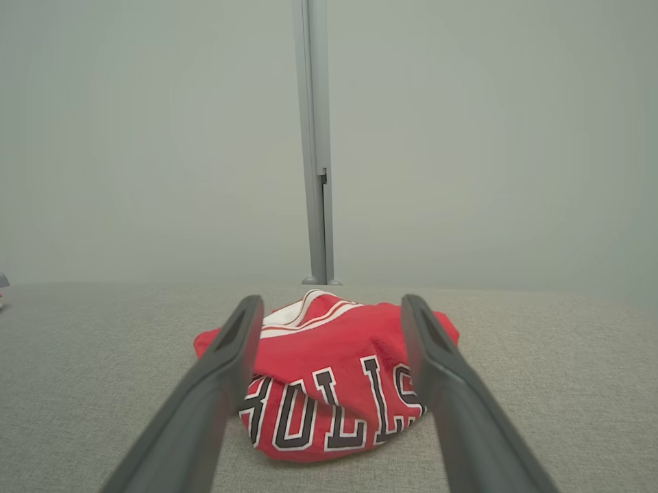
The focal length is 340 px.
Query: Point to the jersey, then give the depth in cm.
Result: column 329, row 373, 20.6 centimeters
